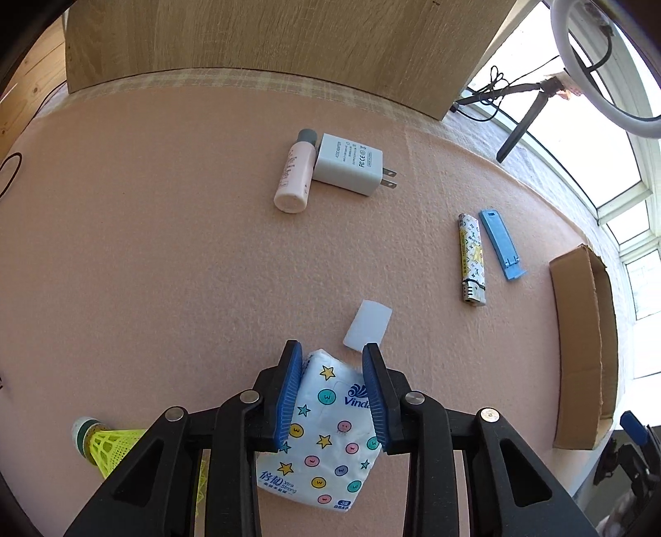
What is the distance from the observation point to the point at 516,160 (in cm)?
33.1

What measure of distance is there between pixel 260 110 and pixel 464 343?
257 millimetres

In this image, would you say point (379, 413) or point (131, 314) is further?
point (131, 314)

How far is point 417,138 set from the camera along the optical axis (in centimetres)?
22.9

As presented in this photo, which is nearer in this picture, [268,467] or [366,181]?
[268,467]

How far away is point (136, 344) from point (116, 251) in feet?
0.20

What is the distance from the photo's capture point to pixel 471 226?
0.19 metres

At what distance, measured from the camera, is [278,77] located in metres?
0.21

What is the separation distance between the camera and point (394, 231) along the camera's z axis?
0.18 m

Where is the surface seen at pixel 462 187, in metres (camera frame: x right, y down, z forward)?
(0.134, -0.098, 0.226)

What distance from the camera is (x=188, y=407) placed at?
0.351ft

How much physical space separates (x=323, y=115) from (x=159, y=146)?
0.483 ft

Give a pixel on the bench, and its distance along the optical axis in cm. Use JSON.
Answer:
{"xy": [165, 248], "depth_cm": 12.8}

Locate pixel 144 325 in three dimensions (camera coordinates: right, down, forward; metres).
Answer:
(-0.104, 0.024, 0.112)

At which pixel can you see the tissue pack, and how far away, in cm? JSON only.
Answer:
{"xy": [326, 430], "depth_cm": 9.7}

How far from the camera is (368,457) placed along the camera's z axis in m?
0.10

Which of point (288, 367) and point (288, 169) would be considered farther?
point (288, 169)

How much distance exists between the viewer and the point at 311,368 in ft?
0.36

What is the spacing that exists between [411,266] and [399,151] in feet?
0.39
